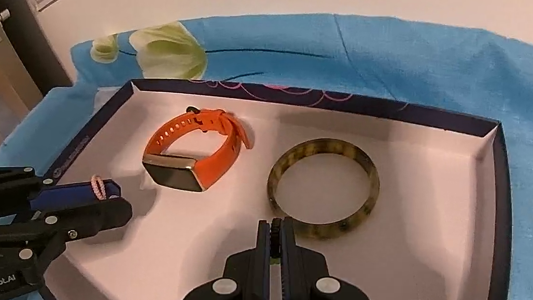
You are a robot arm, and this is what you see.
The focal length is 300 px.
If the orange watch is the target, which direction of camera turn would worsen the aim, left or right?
Right

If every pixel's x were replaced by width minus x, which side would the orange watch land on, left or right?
Right

